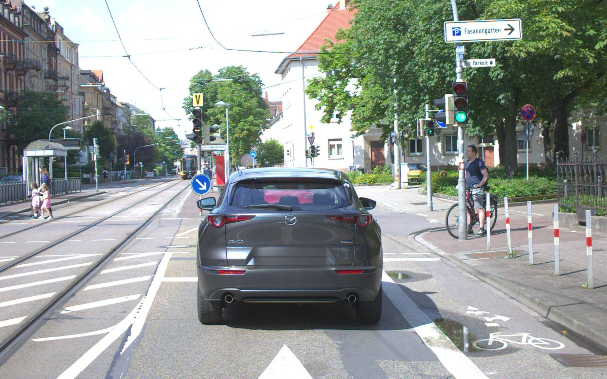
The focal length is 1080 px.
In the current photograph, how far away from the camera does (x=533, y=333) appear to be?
33.3 ft

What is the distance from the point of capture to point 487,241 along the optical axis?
801 inches

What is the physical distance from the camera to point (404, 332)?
404 inches

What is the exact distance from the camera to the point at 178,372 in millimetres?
8200

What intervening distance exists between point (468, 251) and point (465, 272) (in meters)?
3.18

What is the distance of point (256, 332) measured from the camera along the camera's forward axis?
9928mm

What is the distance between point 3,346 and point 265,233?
2.44 meters

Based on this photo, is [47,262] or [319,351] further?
[47,262]

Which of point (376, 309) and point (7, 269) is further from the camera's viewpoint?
point (7, 269)

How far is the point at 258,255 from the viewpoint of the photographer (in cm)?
968

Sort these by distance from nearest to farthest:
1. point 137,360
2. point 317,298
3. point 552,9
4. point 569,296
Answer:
point 137,360
point 317,298
point 569,296
point 552,9

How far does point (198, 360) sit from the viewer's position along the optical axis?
8668 millimetres

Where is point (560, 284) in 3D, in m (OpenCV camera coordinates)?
(3.11, 1.18, 13.02)

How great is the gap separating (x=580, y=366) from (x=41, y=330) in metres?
4.81

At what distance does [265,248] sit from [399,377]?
7.18 ft

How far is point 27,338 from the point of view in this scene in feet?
31.9

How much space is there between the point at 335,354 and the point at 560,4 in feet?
65.8

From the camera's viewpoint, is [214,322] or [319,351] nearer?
[319,351]

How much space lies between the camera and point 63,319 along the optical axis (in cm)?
1077

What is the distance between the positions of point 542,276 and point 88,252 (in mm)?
8841

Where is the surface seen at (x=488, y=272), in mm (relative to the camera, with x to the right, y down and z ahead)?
(2605, 1201, 15070)

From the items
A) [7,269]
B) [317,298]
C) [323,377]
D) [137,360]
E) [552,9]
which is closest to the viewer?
[323,377]

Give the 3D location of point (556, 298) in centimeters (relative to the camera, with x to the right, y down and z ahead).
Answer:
(282, 124, 1198)
